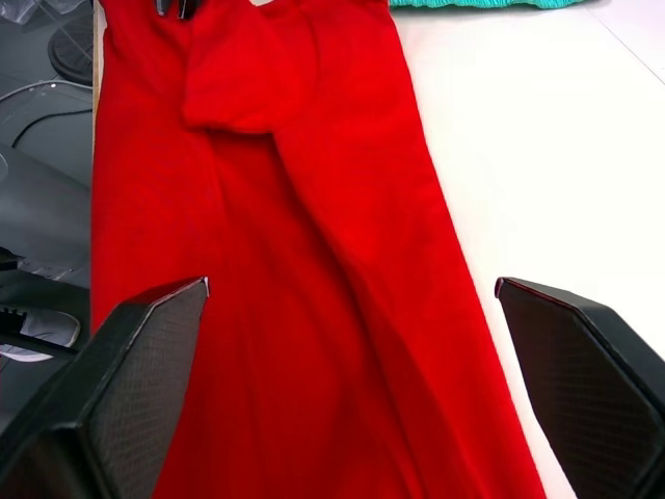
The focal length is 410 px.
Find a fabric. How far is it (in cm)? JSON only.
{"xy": [264, 163], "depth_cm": 21.3}
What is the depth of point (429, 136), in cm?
25.3
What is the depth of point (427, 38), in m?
0.306
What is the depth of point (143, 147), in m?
0.198
